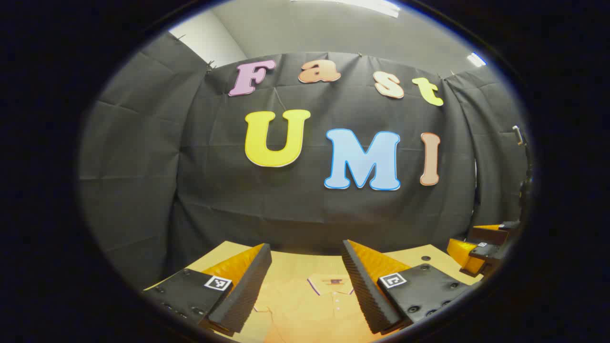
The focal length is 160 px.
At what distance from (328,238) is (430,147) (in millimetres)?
759

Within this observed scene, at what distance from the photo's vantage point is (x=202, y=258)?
450 mm

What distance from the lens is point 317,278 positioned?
440mm

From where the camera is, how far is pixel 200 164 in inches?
29.42

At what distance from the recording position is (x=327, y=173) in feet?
2.35

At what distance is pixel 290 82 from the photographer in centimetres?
77.6

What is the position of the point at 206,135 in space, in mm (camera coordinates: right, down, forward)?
(-618, -280, 773)

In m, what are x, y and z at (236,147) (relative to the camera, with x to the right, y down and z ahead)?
(-0.372, -0.170, 0.750)

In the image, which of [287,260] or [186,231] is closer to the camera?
[287,260]

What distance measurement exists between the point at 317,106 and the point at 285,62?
1.729 feet

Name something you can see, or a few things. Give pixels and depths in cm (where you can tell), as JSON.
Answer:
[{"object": "black cloth wall", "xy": [305, 210], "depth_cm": 70.1}, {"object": "table", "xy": [228, 252], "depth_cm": 56.3}, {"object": "shirt", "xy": [310, 305]}]

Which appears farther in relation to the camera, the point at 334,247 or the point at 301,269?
the point at 334,247

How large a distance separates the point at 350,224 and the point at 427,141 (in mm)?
637

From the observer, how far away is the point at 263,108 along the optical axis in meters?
0.77

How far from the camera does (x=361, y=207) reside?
2.173ft

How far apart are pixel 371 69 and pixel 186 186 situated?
1504 mm

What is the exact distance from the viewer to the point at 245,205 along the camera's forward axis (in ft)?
2.36

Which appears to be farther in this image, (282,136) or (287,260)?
(282,136)
